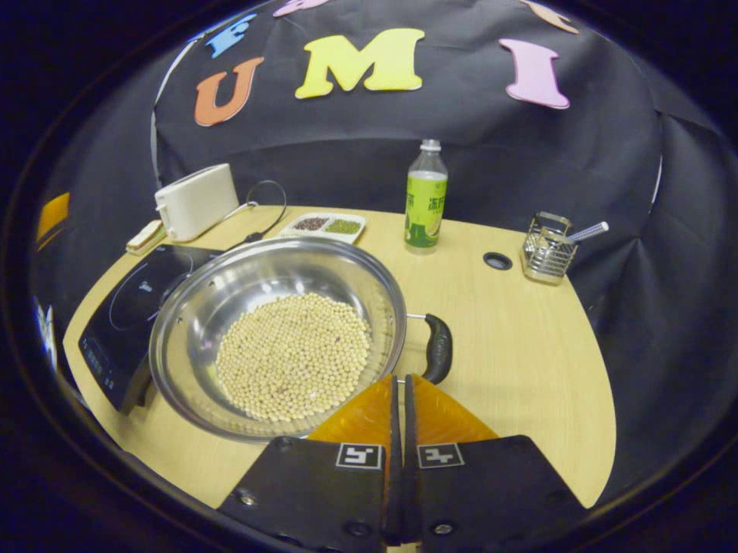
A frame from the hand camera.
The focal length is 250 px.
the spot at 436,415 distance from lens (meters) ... 0.094
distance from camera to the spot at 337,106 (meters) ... 0.519
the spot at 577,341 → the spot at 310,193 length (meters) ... 0.758
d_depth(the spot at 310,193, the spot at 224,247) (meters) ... 0.231
